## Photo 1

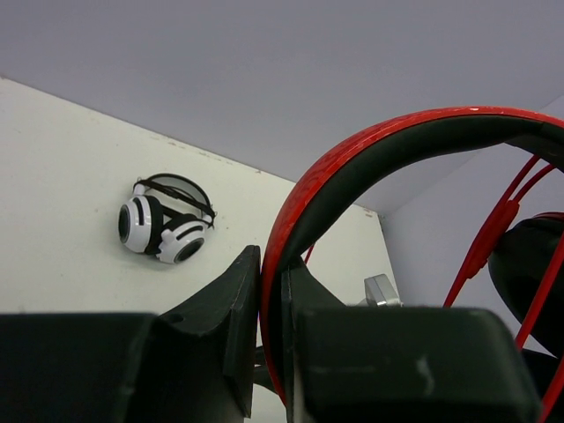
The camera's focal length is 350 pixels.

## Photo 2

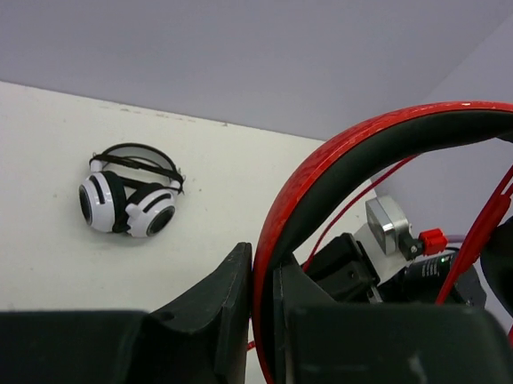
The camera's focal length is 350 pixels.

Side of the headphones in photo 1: left.
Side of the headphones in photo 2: left.
